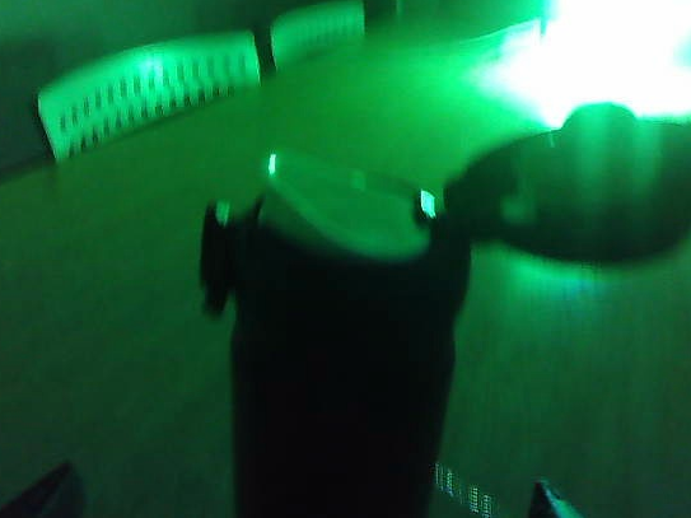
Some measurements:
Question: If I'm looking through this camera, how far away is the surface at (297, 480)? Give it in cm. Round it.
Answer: roughly 16 centimeters

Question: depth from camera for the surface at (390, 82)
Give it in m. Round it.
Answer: roughly 1.21 meters

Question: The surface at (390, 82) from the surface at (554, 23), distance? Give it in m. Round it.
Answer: roughly 0.58 meters

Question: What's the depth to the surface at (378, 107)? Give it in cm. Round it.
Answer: roughly 103 centimeters

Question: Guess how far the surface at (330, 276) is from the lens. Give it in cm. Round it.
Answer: roughly 13 centimeters

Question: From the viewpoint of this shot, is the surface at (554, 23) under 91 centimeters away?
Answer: no

